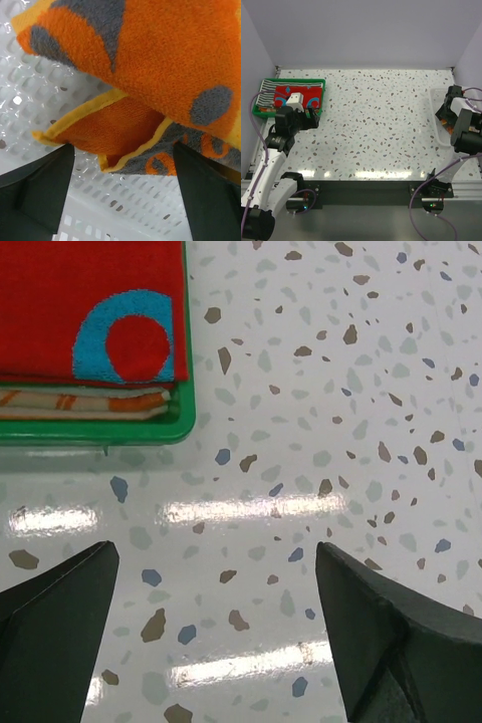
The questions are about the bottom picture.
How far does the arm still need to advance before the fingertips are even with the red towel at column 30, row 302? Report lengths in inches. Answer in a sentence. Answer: The fingertips would draw level with the red towel at column 30, row 302 after a forward move of 6.6 inches.
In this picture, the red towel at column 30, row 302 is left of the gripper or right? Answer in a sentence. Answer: From the hand's current position, the red towel at column 30, row 302 is to the left.
